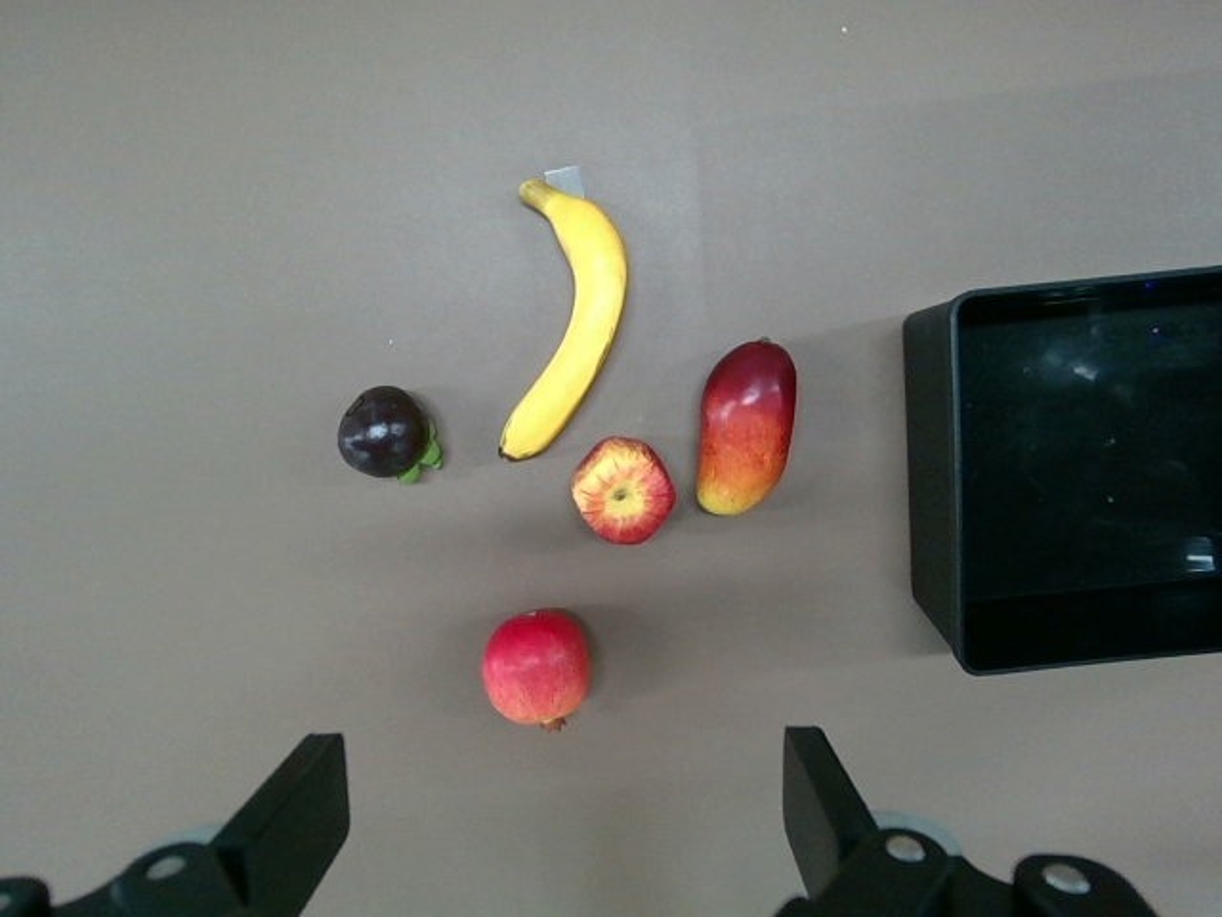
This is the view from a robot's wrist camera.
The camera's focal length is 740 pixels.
Q: How far should the jaws open to grab the apple at <621, 482>, in inches? No need to be exact. Don't use digits.
A: Three inches.
Q: The shallow rectangular black plastic box — depth, in inches? No need to be exact. Don't use digits.
A: Twenty-one inches.
